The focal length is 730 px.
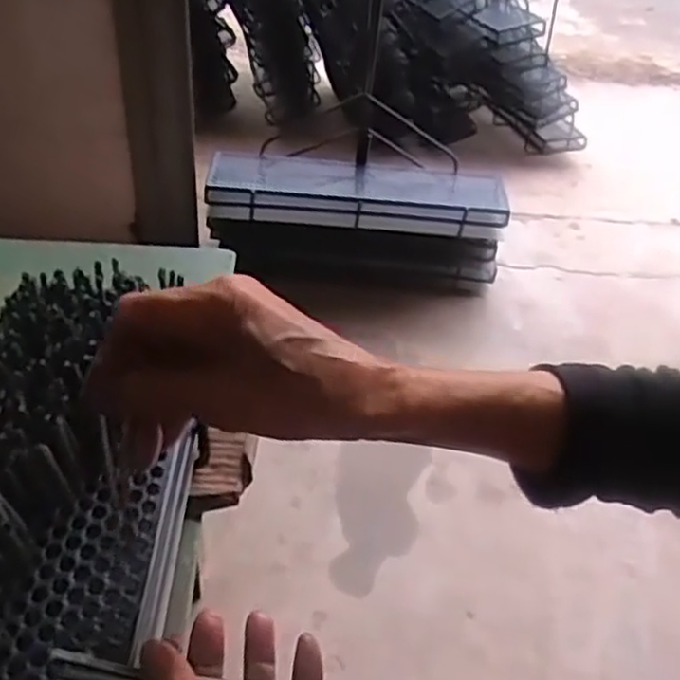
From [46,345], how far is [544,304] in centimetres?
134.9

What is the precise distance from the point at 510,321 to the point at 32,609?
1.32 metres

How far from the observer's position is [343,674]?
1018 mm

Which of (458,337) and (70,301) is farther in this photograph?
(458,337)

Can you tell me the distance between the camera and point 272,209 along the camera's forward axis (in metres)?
1.47

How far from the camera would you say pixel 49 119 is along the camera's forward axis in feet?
4.63

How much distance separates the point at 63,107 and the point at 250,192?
393mm

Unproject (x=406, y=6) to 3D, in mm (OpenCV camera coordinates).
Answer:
(188, -940, 1986)

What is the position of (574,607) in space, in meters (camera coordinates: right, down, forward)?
(0.361, 0.409, 1.129)

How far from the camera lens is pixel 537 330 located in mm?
1561

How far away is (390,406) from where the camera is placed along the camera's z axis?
329 millimetres

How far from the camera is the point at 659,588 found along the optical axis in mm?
1126

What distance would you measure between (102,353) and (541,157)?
6.760 feet

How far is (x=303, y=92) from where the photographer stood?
2.51 m

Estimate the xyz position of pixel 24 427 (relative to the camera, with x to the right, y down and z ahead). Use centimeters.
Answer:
(-16.9, 4.6, 39.8)

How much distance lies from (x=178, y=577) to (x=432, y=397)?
238mm

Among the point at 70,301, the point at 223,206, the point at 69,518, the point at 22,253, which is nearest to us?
the point at 69,518

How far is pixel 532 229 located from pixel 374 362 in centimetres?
162.4

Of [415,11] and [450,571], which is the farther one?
[415,11]

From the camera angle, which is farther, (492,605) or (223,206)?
(223,206)

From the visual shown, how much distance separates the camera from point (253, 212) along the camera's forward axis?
1475mm

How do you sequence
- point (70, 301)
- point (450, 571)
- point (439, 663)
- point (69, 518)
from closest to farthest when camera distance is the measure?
1. point (69, 518)
2. point (70, 301)
3. point (439, 663)
4. point (450, 571)

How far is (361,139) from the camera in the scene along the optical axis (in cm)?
156.3
